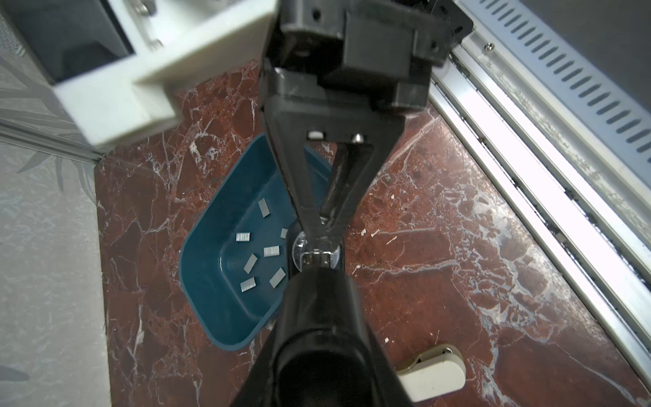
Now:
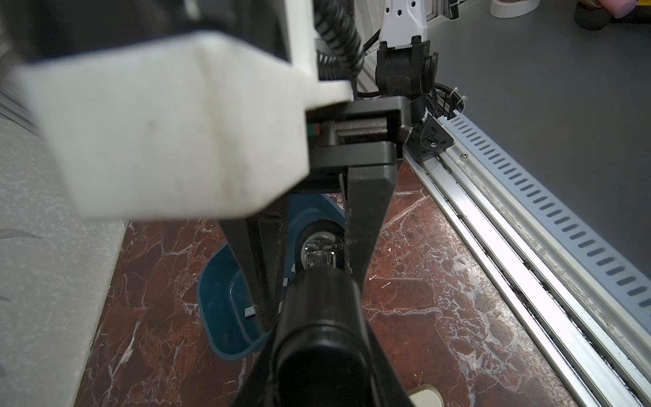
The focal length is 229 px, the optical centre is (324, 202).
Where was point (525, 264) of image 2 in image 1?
[567, 192]
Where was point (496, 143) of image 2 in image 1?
[537, 16]
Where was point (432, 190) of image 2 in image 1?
[444, 107]
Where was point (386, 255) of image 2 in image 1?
[389, 204]
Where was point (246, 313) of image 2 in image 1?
[243, 288]
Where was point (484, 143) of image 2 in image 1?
[518, 21]
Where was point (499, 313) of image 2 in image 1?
[531, 260]
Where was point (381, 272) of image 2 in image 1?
[385, 225]
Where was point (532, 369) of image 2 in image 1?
[568, 318]
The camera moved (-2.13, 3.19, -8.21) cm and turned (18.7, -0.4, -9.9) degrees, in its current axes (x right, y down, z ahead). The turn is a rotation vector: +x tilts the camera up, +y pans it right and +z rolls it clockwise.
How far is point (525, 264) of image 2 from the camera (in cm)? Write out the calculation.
Same point in image 1: (567, 192)
Lens distortion: small
Corrected for the turn = (567, 192) rotated by (-18.7, 0.4, 9.9) degrees = (580, 315)
Disparity in x = 580 − 525 = 55 px
Pixels from centre = 580 − 324 = 256 px
Depth = (focal length × move right − pixels from centre × move ahead) / disparity = (229 × (-2.13) − 256 × (-8.21)) / 55 = (-487.77 − (-2101.76)) / 55 = 1613.99 / 55 = 29.3 cm
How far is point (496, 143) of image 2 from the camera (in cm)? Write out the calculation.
Same point in image 1: (537, 16)
Lens distortion: small, but non-square pixels can throw off triangulation
Depth by eye ≈ 38.0 cm
